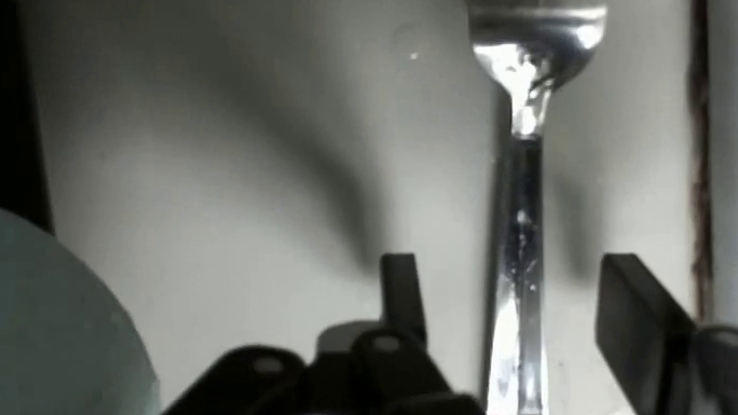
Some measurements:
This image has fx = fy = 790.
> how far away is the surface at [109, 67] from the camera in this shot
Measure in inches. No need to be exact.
Approx. 7 inches
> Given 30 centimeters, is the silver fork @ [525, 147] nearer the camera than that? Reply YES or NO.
YES
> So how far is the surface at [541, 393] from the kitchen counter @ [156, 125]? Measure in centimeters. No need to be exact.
Approx. 11 centimeters
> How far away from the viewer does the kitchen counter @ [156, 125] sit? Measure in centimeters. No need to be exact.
Approx. 17 centimeters
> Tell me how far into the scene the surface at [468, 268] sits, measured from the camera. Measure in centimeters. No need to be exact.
Approx. 18 centimeters
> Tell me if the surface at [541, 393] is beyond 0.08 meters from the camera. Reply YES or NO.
YES
